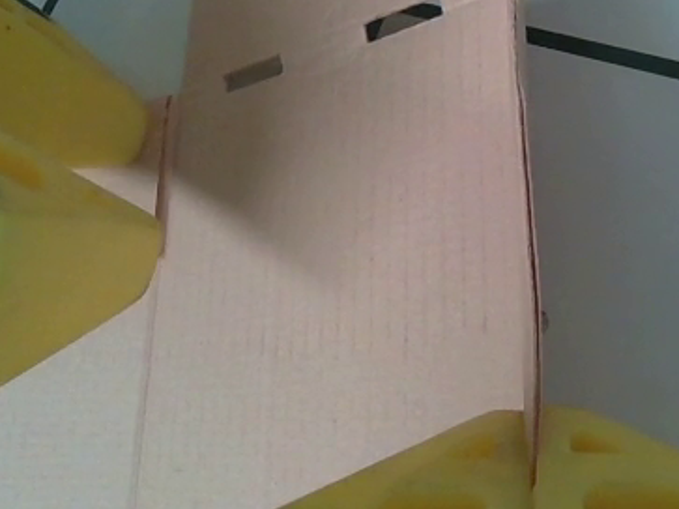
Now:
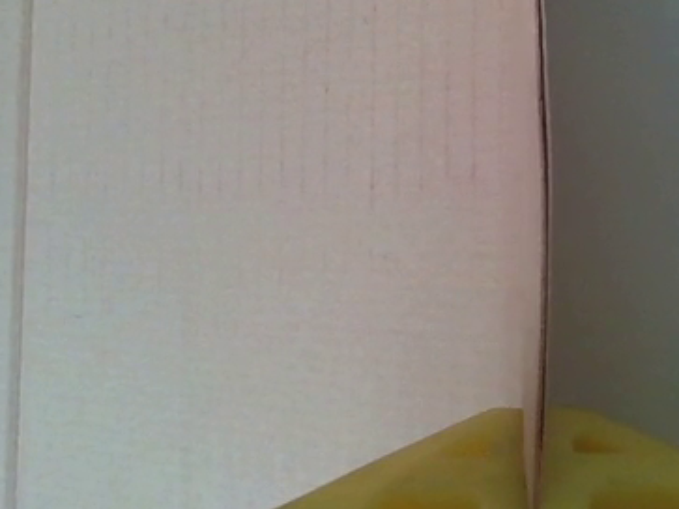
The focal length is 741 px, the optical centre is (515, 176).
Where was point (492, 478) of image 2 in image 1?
on the gripper
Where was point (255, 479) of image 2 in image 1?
out of view
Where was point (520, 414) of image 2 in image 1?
on the gripper
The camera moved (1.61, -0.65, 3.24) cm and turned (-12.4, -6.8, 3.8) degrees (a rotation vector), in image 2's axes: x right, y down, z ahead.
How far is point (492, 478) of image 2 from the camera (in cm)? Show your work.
Same point in image 1: it moves with the camera, so can't triangulate
Depth by eye ≈ 7.2 cm
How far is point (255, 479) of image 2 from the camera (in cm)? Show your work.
Same point in image 1: out of view, so can't triangulate
Depth by eye ≈ 12.0 cm
